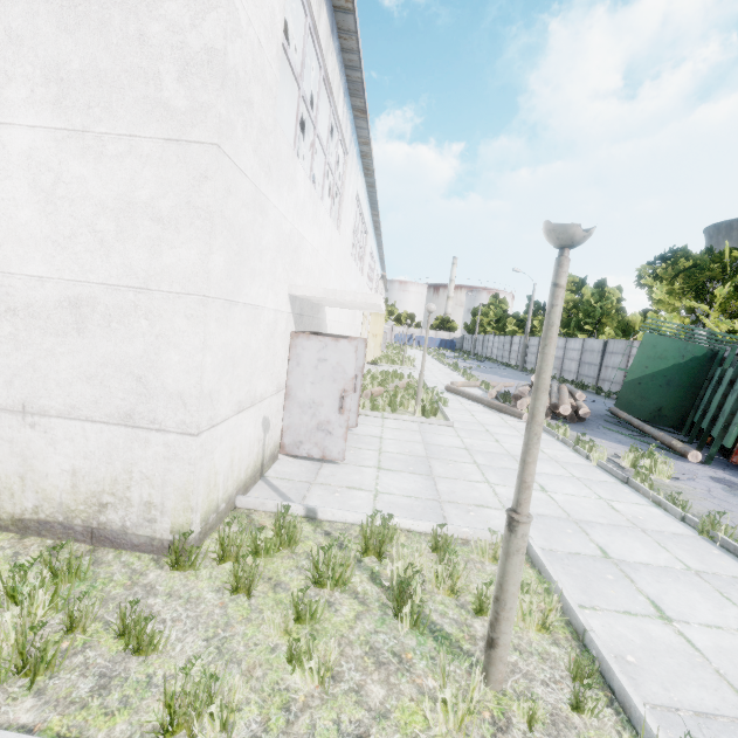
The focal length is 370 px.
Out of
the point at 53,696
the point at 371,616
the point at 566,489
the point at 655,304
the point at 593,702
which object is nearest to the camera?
the point at 53,696

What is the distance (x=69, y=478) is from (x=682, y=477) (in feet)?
35.6

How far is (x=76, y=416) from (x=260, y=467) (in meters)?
2.59

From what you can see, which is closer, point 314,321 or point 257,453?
point 257,453

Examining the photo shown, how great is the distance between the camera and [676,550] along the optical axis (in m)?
5.11

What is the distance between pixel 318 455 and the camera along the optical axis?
6.68 metres

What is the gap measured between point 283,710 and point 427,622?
1.23 meters

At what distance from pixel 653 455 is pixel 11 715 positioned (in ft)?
34.7

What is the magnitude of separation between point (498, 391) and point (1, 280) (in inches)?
700

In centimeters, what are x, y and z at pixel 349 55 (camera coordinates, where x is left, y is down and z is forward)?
(41, -642, 768)

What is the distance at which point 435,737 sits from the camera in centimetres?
236

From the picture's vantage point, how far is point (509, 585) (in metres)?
2.63

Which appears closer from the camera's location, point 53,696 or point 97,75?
point 53,696

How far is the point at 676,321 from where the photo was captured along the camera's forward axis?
22.7 metres

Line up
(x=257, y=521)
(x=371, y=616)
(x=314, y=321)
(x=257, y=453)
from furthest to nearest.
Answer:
1. (x=314, y=321)
2. (x=257, y=453)
3. (x=257, y=521)
4. (x=371, y=616)

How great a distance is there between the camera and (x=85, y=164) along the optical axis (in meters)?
3.41

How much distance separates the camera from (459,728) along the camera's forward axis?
2.36 m

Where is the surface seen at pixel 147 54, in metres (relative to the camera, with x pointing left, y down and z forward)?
(1.93, -2.75, 3.28)

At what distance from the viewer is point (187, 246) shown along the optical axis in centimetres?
343

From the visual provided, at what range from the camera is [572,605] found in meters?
3.53

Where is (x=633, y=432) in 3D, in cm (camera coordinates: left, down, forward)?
(-930, 223, 1316)

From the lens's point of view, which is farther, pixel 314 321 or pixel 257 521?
pixel 314 321

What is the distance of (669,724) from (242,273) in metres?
5.26
